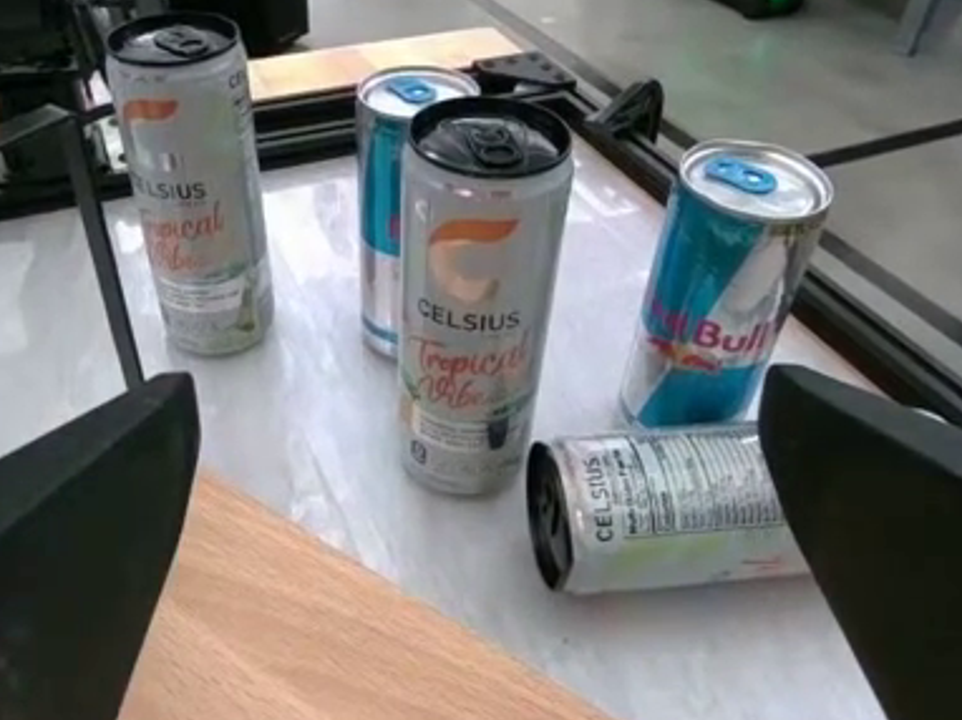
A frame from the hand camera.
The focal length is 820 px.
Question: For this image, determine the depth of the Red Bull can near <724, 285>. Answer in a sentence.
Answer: The distance between the lens and the Red Bull can near <724, 285> is 0.289 meters.

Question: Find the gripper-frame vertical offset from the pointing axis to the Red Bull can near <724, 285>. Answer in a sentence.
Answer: The up/down move of the end effector in its own frame that lines it up with the Red Bull can near <724, 285> is 0.048 meters down.

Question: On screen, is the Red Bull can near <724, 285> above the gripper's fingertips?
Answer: Yes.

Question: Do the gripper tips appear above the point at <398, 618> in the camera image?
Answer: Yes.

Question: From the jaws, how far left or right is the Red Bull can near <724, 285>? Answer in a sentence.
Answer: Taken left-right from the claw, the Red Bull can near <724, 285> is located 0.106 meters to the right.

